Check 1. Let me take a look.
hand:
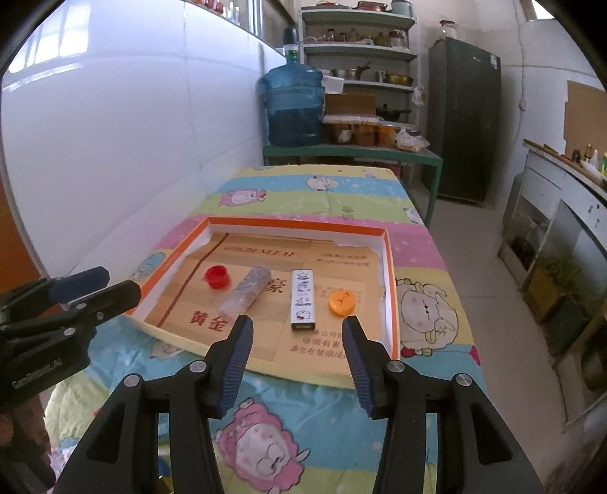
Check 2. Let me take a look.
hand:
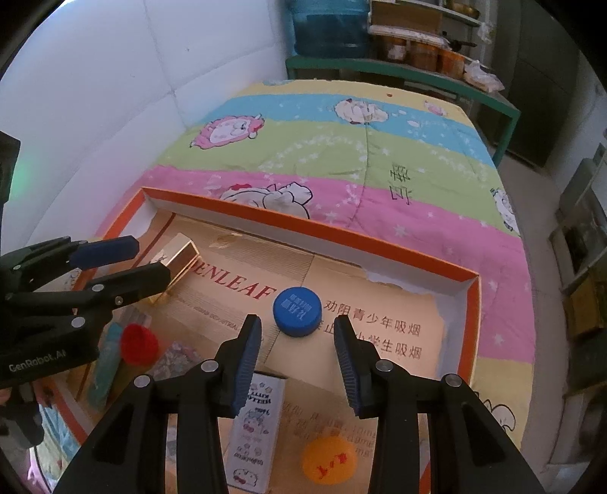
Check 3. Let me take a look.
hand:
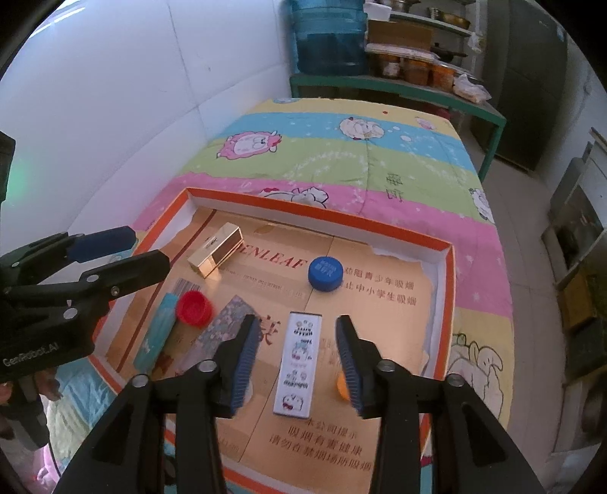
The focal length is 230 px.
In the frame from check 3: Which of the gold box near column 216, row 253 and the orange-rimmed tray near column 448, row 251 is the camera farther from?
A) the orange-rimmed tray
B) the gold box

B)

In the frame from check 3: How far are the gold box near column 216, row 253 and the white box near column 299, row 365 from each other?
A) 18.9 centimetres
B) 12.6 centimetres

B)

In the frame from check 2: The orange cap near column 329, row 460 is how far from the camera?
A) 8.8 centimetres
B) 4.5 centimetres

A)

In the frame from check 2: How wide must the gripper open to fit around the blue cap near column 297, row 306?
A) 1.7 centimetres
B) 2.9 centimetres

B)

